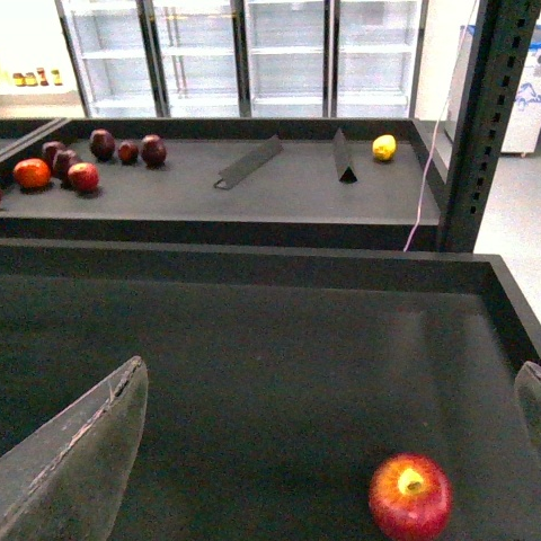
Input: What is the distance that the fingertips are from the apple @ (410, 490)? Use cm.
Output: About 38.2 centimeters.
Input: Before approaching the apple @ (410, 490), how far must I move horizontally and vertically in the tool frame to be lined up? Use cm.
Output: Right 10.1 centimeters, down 31.7 centimeters.
